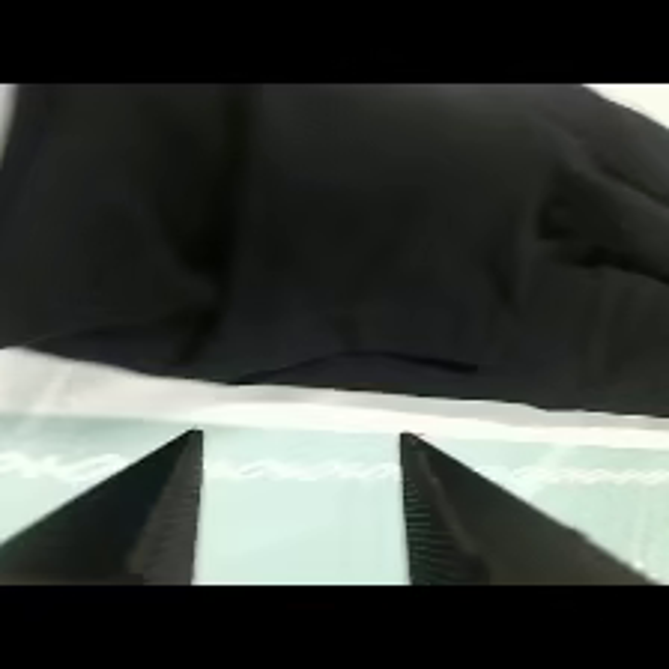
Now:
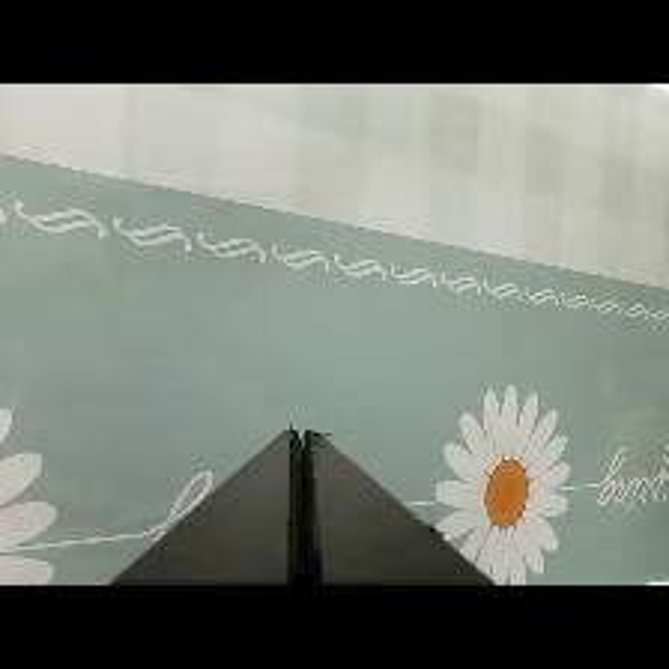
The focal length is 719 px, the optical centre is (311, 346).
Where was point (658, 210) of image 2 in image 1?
out of view
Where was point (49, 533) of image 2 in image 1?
out of view
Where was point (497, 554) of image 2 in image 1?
out of view
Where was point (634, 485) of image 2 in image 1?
out of view
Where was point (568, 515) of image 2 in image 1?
out of view
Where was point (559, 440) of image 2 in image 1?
out of view
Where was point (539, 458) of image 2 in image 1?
out of view
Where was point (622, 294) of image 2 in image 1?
out of view
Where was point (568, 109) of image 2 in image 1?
out of view
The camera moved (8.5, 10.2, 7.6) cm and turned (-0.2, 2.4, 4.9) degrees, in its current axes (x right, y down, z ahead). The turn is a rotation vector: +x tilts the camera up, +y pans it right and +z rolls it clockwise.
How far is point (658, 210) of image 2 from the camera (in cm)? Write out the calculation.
Match in image 1: out of view, so can't triangulate
Estimated depth: about 48.1 cm
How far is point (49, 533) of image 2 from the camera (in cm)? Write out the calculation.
Match in image 1: out of view, so can't triangulate
Estimated depth: about 24.8 cm
